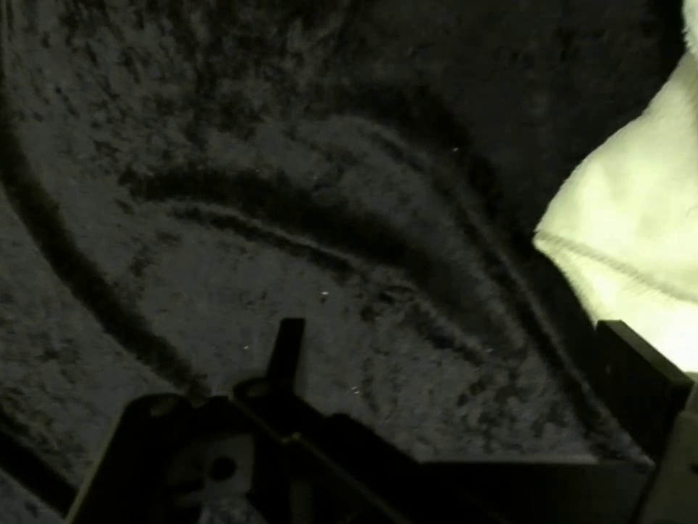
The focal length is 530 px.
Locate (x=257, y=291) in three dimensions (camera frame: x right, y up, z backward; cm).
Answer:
(-4.9, -1.6, -28.6)

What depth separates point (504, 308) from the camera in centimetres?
25.9

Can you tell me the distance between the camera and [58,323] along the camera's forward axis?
32.5 cm

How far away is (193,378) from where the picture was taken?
0.320m

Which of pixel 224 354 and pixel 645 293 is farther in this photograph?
pixel 224 354

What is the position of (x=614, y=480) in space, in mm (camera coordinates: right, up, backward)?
(46, -38, -91)

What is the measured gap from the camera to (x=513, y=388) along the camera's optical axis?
0.275 meters

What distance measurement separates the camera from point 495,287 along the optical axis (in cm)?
25.6

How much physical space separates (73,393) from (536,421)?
284 mm

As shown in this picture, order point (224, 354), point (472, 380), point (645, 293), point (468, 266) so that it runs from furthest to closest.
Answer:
1. point (224, 354)
2. point (472, 380)
3. point (468, 266)
4. point (645, 293)

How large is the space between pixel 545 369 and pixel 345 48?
0.180 metres

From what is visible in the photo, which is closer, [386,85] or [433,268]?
[386,85]

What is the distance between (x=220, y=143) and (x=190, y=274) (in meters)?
0.077

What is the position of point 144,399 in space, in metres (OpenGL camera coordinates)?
(-0.041, -0.028, -0.108)

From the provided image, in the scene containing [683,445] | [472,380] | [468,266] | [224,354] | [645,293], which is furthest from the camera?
[224,354]

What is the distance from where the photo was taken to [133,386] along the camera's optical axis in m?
0.332

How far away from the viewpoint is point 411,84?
9.01 inches

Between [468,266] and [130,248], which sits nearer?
[468,266]

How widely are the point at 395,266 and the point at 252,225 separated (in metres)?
0.076

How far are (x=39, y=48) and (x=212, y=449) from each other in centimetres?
24.2

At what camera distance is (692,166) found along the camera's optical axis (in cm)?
19.9

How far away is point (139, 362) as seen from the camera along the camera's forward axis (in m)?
0.324

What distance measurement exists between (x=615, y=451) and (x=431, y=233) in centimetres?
15.1
